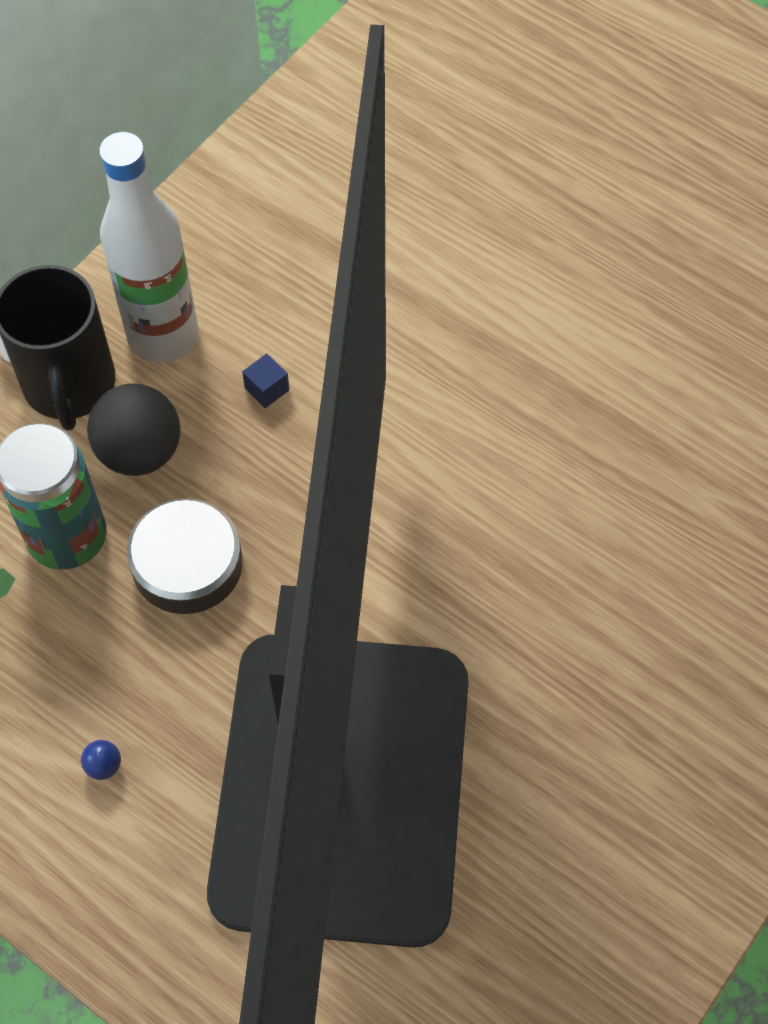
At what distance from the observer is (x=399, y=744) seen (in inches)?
45.69

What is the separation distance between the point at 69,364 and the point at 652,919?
0.59 m

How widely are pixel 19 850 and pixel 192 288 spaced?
0.49 meters

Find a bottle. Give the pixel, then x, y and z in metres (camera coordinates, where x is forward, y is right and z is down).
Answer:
(145, 257), at (1.198, -0.178, -0.190)

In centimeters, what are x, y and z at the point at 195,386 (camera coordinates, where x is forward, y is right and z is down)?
(131.2, -15.4, -10.2)

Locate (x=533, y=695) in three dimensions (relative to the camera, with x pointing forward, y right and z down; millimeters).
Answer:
(1188, 110, 136)

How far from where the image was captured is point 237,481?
4.171 feet

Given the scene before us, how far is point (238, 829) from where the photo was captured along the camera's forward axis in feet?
3.71

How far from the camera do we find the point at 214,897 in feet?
3.64

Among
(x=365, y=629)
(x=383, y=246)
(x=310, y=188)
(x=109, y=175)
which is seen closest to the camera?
(x=383, y=246)

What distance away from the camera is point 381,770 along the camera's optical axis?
115.2 cm

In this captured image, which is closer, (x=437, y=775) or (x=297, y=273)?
(x=437, y=775)

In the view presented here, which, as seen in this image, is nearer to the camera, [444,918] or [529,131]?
[444,918]

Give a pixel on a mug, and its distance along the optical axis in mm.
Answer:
(49, 320), 1300 mm

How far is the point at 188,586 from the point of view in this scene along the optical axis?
1.19 metres

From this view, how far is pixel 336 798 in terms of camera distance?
103.2cm

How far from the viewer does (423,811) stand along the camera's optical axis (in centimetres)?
113.8

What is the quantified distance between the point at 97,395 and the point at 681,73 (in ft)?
2.01

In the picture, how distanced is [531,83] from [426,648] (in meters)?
0.57
